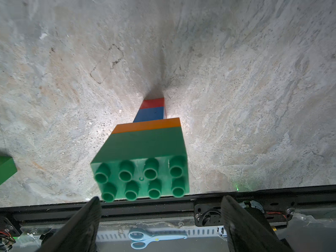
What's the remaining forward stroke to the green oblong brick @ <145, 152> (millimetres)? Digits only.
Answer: 13
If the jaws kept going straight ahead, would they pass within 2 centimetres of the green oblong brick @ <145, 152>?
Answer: No
